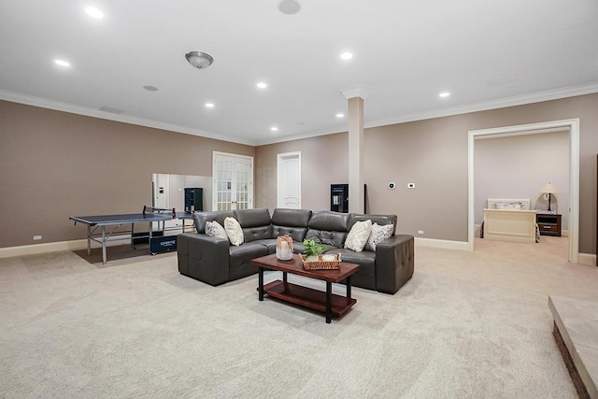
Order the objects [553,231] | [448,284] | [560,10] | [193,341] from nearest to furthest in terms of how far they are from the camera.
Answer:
[193,341] < [560,10] < [448,284] < [553,231]

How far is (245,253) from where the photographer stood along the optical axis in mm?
3674

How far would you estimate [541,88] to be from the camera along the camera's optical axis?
14.5ft

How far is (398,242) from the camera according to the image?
3.25m

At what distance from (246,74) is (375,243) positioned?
119 inches

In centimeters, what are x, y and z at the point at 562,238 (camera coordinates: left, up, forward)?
(-673, -100, 688)

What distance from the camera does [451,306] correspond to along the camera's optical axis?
110 inches

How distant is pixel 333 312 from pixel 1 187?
6.02 m

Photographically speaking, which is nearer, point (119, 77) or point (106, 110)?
point (119, 77)

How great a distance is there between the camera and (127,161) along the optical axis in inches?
240

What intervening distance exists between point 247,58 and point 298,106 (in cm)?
210

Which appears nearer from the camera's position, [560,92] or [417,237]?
[560,92]

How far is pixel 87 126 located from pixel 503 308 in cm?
749

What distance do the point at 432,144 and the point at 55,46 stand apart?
6.30 m

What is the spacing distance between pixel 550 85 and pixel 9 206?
934cm

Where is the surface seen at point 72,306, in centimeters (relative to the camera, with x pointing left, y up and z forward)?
(234, -111, 278)

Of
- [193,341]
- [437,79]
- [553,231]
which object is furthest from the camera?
[553,231]

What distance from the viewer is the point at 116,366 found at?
1834 millimetres

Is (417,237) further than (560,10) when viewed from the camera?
Yes

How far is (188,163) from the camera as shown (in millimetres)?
7180

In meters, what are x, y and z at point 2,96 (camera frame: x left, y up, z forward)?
(5.10, 1.77, 4.63)

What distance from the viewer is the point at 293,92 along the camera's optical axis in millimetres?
4711

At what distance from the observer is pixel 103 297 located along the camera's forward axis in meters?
3.03
